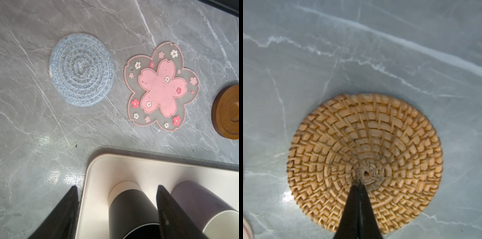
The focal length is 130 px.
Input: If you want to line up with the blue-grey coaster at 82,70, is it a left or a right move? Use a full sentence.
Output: In the photo, the blue-grey coaster at 82,70 is found to the left of the gripper.
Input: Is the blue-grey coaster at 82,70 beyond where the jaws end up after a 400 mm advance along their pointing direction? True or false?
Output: False
